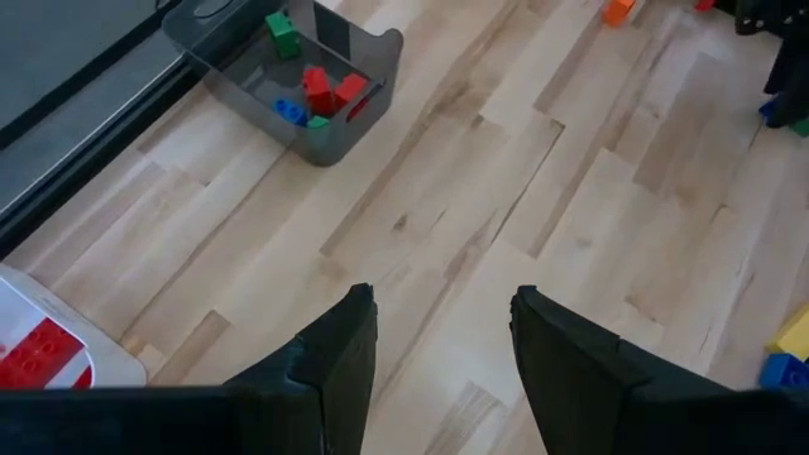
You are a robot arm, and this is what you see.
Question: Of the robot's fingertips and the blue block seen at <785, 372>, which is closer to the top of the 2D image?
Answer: the robot's fingertips

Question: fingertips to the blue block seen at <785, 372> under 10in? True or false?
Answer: false

